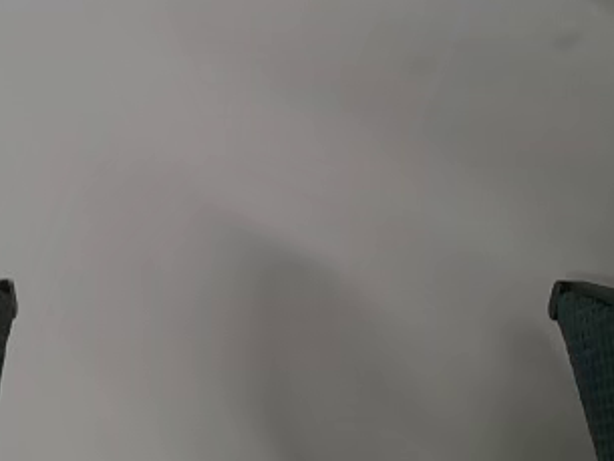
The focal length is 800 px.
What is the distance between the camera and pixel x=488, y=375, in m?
0.109 meters
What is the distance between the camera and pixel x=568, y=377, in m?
0.103 meters
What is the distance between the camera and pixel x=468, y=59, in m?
0.135 meters
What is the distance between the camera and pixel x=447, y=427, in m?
0.110 meters
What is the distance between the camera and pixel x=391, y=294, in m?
0.124 meters
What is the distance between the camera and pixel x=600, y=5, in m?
0.124 meters
